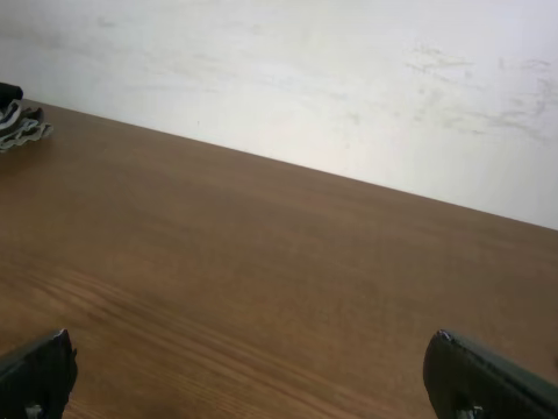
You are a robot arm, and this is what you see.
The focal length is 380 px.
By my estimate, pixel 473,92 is 21 in from the camera.
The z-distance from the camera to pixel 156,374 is 10 in.
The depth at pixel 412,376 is 12 in.
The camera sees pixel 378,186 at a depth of 24 in.
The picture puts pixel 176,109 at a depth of 26 in.
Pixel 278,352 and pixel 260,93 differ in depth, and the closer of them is pixel 278,352.
